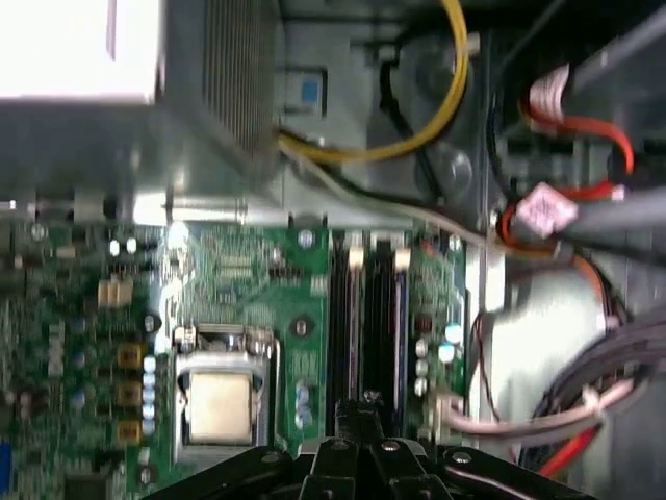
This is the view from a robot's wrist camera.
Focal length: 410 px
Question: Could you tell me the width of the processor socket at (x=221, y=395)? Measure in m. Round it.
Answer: 0.03

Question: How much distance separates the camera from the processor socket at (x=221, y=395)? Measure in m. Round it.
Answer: 0.20

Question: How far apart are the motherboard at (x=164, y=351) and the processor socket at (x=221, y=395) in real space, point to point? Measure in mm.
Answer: 35

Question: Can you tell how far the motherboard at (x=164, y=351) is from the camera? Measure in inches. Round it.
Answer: 8

